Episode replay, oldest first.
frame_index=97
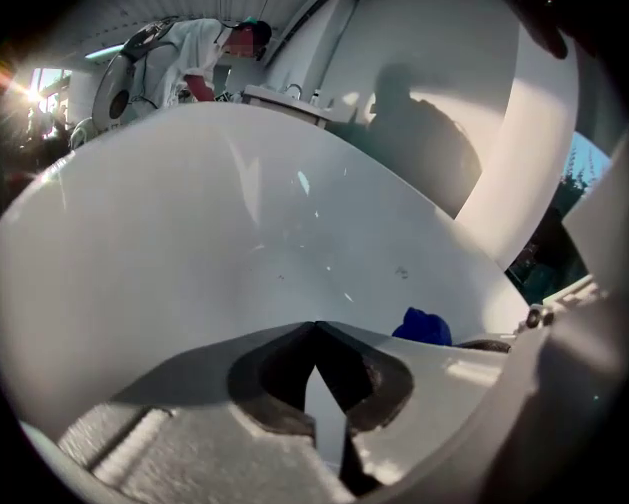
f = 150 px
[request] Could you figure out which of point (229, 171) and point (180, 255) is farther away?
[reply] Point (229, 171) is deeper.
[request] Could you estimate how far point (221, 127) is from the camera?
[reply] Looks like 13.7 inches.
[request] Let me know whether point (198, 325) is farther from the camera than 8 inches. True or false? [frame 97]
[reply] True
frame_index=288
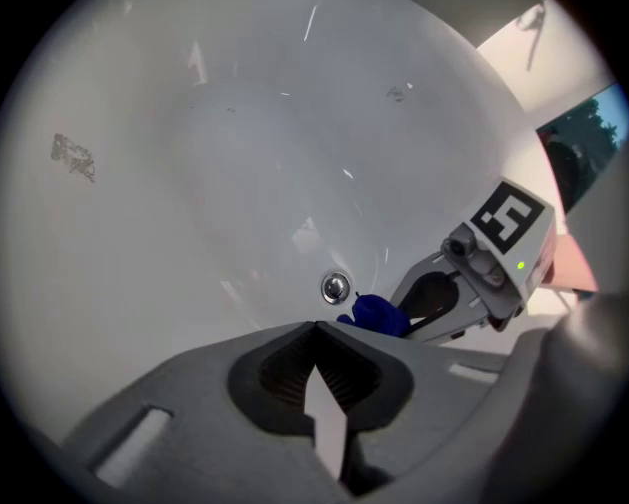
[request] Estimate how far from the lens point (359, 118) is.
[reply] Close to 11.5 inches.
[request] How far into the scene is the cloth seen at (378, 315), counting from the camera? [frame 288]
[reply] I'd estimate 5.4 inches.
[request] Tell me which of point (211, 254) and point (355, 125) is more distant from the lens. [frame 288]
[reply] Point (355, 125) is deeper.
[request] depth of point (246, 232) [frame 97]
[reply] It's about 21.5 inches away.
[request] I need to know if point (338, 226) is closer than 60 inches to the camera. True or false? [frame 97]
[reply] True
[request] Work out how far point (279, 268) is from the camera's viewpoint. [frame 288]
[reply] The camera is 11.1 inches from point (279, 268).
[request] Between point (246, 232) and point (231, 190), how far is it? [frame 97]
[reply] It's about 6.4 inches.
